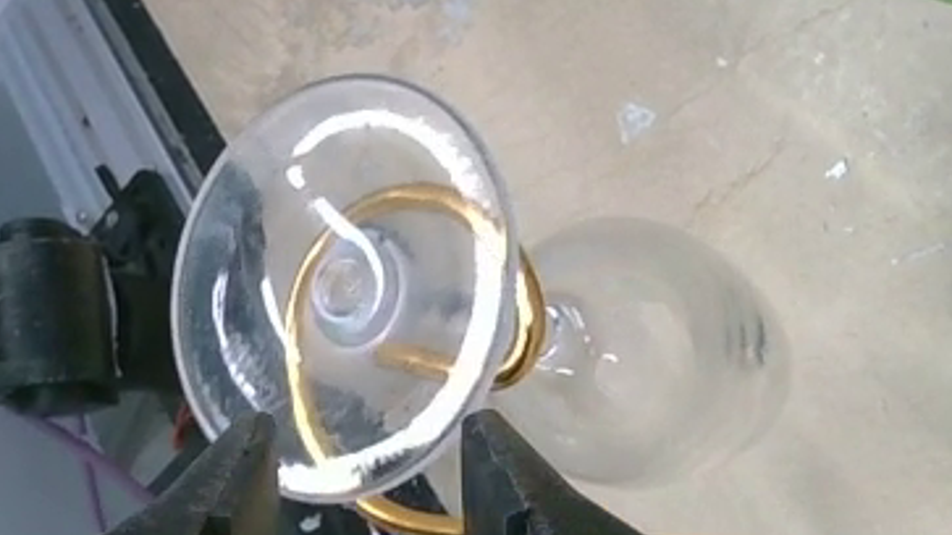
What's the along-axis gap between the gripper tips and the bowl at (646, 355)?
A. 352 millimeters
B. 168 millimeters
B. 168 millimeters
